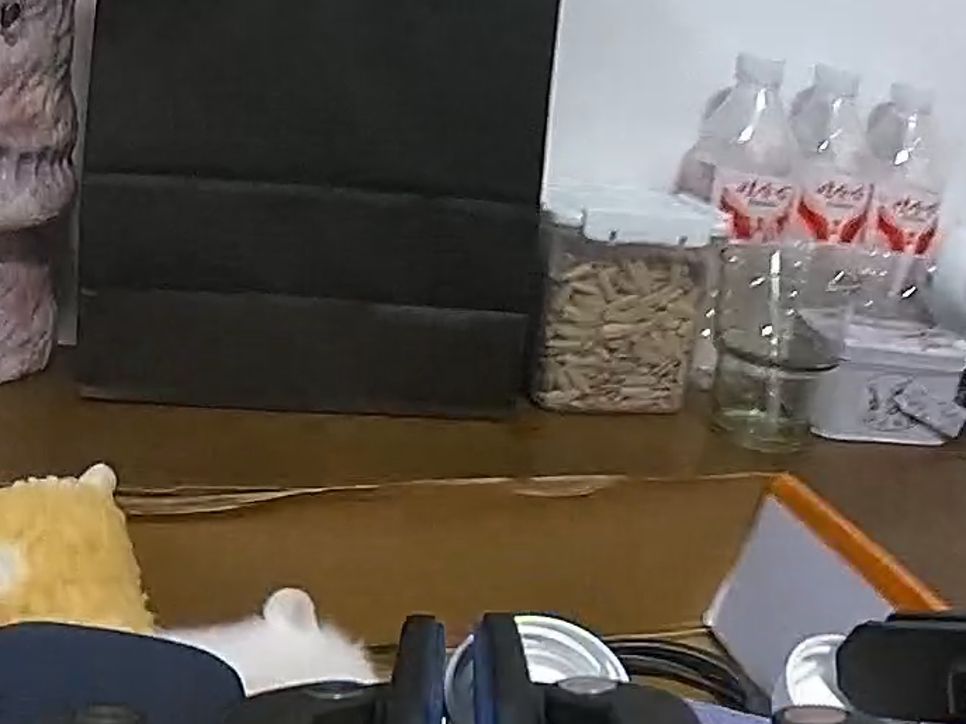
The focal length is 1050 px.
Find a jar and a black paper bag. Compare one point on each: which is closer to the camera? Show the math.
Jar: pixel (617, 307), depth ≈ 61.4 cm
Black paper bag: pixel (329, 117), depth ≈ 55.4 cm
Comparison: 55.4 < 61.4
Closer: black paper bag
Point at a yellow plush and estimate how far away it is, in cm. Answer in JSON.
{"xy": [48, 560], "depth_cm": 27.2}
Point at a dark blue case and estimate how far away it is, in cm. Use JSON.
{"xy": [76, 679], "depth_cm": 21.4}
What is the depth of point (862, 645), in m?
0.189
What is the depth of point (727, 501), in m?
0.383
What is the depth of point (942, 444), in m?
0.639
